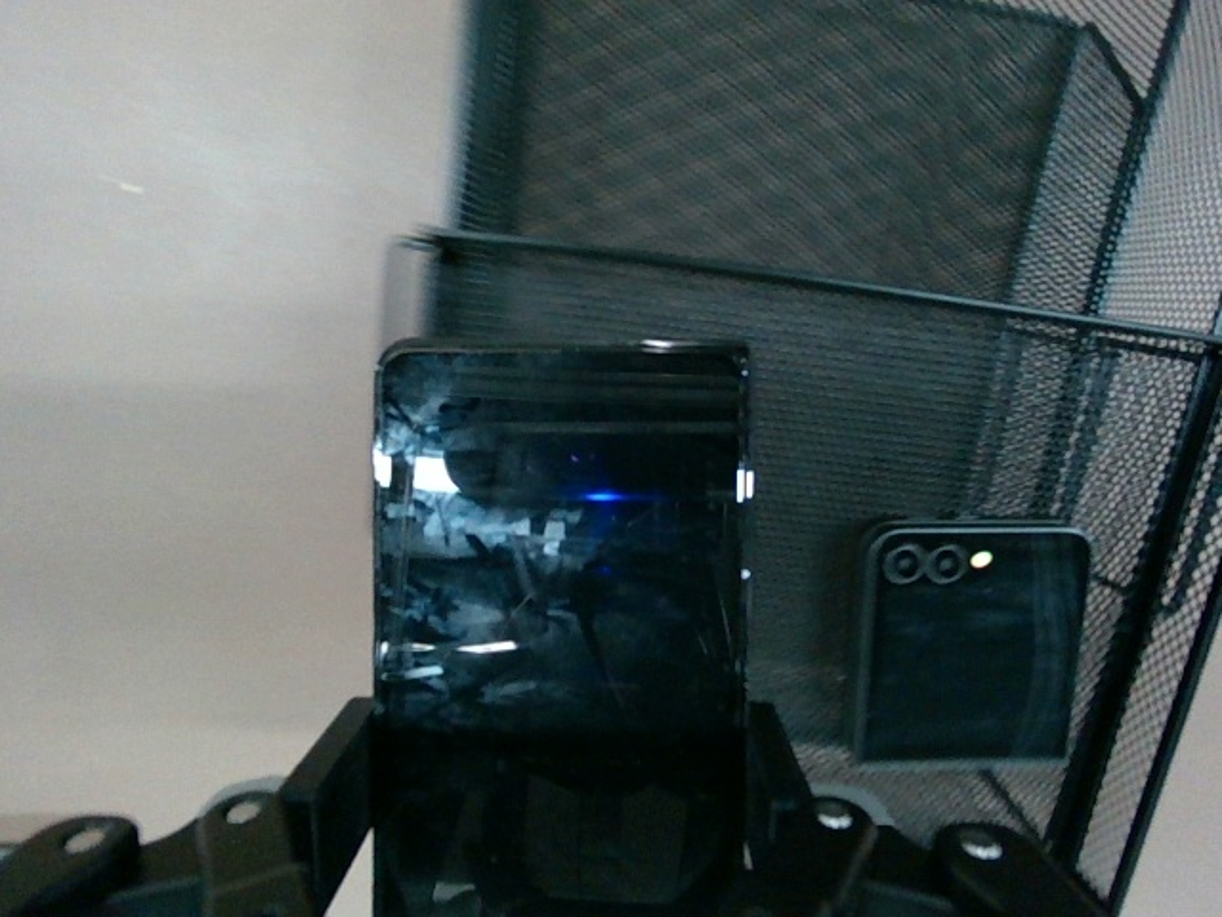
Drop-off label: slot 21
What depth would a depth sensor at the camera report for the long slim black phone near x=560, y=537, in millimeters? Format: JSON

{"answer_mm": 139}

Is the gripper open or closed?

It is closed on an object.

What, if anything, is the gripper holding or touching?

A black phone with a shiny surface

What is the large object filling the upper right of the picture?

A black mesh bin

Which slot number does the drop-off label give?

Slot 21

